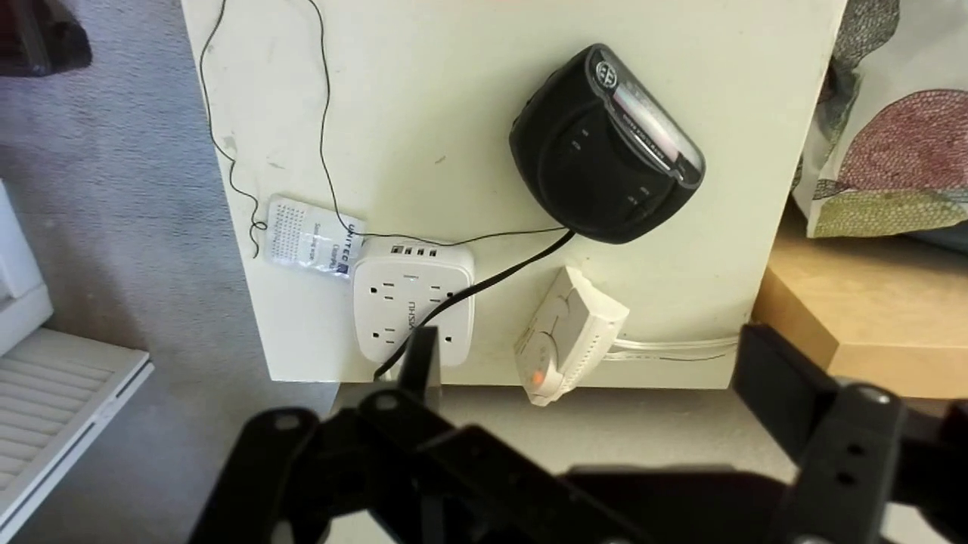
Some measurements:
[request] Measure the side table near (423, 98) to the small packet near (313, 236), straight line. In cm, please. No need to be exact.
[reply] 15 centimeters.
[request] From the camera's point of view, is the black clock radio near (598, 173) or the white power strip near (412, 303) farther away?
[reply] The white power strip.
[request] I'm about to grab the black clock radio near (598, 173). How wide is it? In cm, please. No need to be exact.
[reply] 13 centimeters.
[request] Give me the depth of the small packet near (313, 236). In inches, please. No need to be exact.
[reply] 18 inches.
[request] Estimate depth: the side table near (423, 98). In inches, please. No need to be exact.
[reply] 16 inches.
